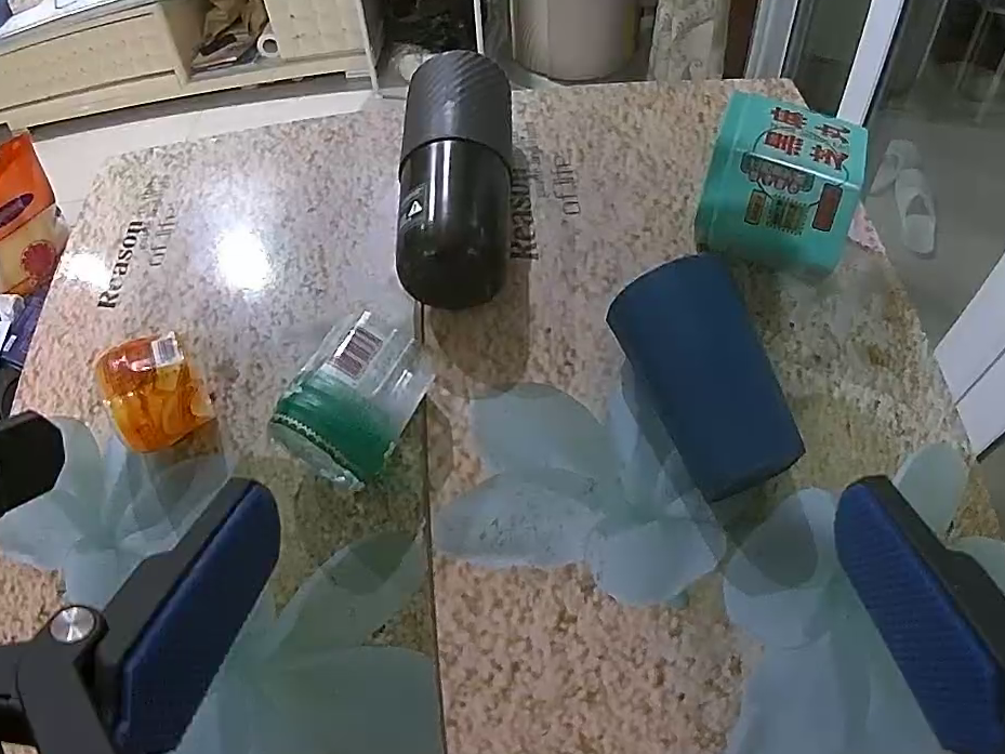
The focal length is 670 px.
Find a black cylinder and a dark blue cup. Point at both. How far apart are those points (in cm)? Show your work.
Black cylinder: at (450, 195), depth ≈ 38.3 cm
Dark blue cup: at (702, 371), depth ≈ 32.4 cm
Difference across the image ≈ 16.6 cm
Depth difference = 38.3 − 32.4 = 5.9 cm
Distance = √(difference across the image² + depth difference²) = √(16.6² + 5.9²) = 17.6 cm
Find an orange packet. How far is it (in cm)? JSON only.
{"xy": [155, 392], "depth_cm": 31.9}
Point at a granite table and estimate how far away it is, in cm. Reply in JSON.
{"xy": [611, 690], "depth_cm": 28.1}
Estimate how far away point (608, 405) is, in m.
0.378
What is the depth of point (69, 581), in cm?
29.5
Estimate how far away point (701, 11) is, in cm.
148.9
